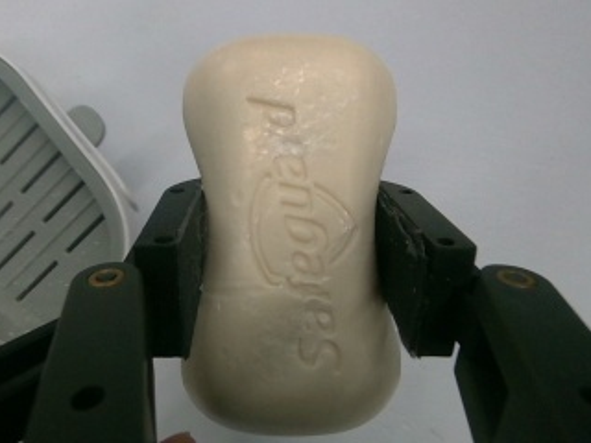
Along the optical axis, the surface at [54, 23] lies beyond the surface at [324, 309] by 0.133 m.
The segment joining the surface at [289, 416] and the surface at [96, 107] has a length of 0.191 m.
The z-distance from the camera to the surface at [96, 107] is 0.202 m.
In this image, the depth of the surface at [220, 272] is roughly 0.076 m.
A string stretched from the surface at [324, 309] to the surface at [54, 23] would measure 0.230 m.
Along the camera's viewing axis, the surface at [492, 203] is 0.219 m out.
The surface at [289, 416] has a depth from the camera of 0.074 m.
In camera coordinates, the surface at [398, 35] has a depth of 0.230 m.
